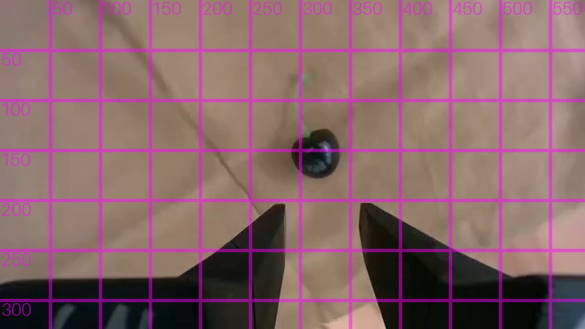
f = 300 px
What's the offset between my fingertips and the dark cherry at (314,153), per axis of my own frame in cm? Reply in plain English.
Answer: Should be 0 cm to the left, 1 cm up and 5 cm forward.
